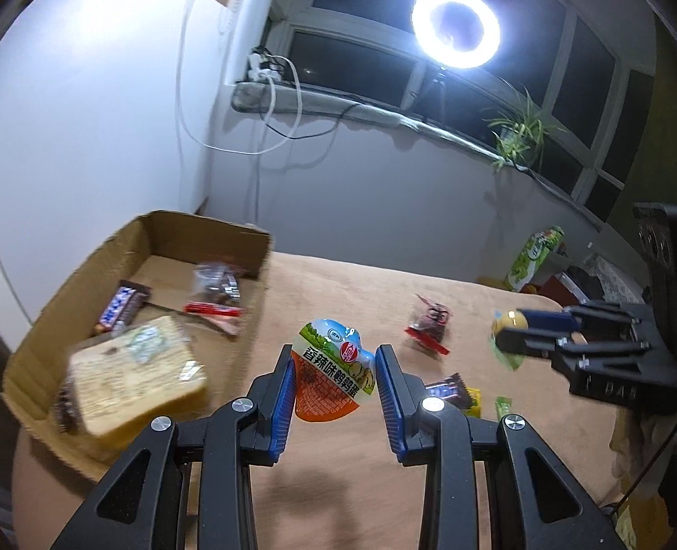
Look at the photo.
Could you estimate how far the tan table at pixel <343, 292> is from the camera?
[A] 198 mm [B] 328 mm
B

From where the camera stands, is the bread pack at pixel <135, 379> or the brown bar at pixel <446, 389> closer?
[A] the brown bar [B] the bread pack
B

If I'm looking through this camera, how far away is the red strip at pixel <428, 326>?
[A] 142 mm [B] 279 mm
B

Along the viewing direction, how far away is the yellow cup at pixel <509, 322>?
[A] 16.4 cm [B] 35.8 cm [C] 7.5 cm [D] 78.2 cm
A

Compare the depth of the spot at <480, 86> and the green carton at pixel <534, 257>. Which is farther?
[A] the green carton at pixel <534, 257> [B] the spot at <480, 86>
B

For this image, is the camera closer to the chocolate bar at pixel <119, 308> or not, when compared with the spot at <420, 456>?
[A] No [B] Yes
A

